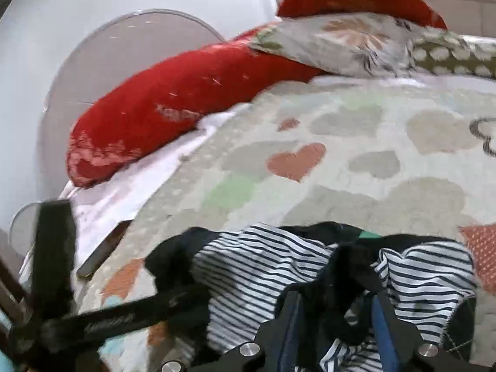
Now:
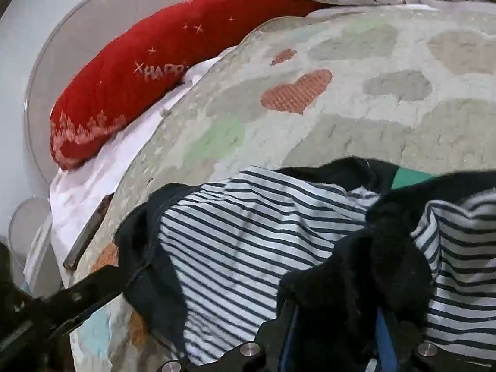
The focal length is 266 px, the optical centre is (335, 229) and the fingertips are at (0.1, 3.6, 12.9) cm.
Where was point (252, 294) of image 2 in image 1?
[257, 310]
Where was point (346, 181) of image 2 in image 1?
[325, 237]
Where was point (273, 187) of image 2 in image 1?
[274, 238]
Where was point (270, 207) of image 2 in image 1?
[272, 252]
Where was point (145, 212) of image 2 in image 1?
[180, 250]
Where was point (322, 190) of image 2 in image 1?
[308, 243]
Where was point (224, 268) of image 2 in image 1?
[238, 292]
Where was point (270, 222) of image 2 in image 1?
[272, 263]
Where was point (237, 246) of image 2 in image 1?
[249, 275]
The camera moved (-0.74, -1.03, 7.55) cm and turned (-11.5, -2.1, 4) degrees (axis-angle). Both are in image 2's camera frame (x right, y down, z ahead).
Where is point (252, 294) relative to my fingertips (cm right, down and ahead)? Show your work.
Match in image 1: (257, 310)
Lens distortion: small
With the camera's turn undone = (257, 310) rotated by (11.5, 2.1, -4) degrees = (274, 258)
Parallax in y = 258 − 294 = -36 px
Pixels from centre = 258 − 229 = 29 px
Depth = (focal length × move down − pixels from centre × move ahead) / parallax = (266 × (-1.03) − 29 × 7.55) / (-36) = (-273.98 − 218.95) / (-36) = -492.93 / (-36) = 13.7 cm
Right of the camera ≈ -4.5 cm
Down from the camera ≈ 3.5 cm
From the fingertips = (right, down, depth) − fingertips = (-4.5, 3.5, 13.7) − (0.1, 3.6, 12.9) = (-4.6, -0.1, 0.8) cm
If I closed now, would that point be between the fingertips? maybe
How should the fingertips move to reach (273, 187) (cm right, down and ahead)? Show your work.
Match in image 1: (274, 238)
Lens distortion: small
With the camera's turn undone = (274, 238) rotated by (11.5, 2.1, -4) degrees = (282, 188)
Parallax in x = 282 − 273 = 9 px, too small to triangulate
Depth ≈ 15.8 cm
Right of the camera ≈ -3.8 cm
Down from the camera ≈ -2.6 cm
From the fingertips = (right, down, depth) − fingertips = (-3.8, -2.6, 15.8) − (0.1, 3.6, 12.9) = (-3.9, -6.2, 2.9) cm
If I closed now, would that point be between the fingertips? no
